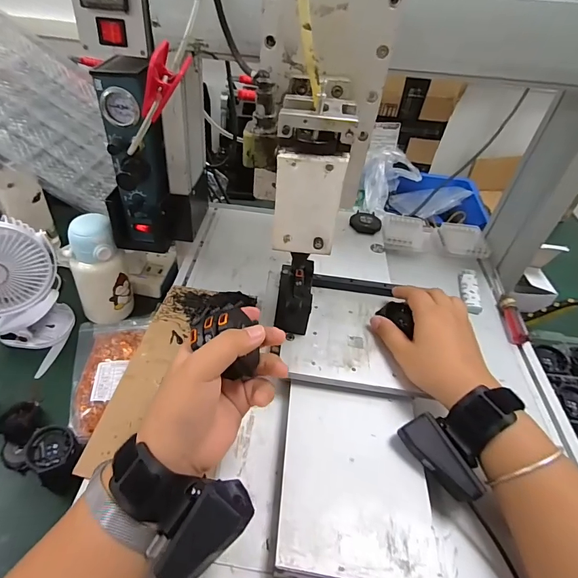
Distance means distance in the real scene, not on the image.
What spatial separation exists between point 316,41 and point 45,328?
1.856 feet

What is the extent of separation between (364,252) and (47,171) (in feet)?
1.628

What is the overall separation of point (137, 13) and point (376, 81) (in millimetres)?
257

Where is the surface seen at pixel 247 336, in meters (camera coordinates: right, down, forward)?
(-0.029, 0.032, 0.262)

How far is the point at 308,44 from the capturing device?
246mm

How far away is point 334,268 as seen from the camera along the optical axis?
20.96 inches

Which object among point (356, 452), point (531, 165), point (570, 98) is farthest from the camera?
point (531, 165)

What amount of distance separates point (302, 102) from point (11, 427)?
0.512 metres

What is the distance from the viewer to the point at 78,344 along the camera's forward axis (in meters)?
0.586

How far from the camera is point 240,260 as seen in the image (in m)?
0.557

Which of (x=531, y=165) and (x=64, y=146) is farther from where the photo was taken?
(x=64, y=146)

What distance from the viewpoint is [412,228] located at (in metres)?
0.624

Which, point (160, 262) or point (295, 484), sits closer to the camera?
point (295, 484)

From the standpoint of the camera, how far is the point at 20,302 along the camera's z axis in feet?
1.798

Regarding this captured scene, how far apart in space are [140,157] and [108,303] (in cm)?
25.1

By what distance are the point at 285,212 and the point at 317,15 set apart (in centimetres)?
15.7

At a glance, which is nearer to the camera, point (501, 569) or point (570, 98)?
point (501, 569)

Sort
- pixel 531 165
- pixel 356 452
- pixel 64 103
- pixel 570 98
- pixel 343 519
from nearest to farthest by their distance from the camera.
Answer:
pixel 343 519, pixel 356 452, pixel 570 98, pixel 531 165, pixel 64 103

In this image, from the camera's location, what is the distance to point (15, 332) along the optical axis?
55.3cm

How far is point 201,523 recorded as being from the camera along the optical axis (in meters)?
0.233

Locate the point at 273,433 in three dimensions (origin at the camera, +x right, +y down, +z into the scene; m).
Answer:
(-0.017, 0.138, 0.372)

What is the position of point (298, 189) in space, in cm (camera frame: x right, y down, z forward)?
(0.6, -8.1, 30.9)

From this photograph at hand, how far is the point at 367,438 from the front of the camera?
1.169 feet
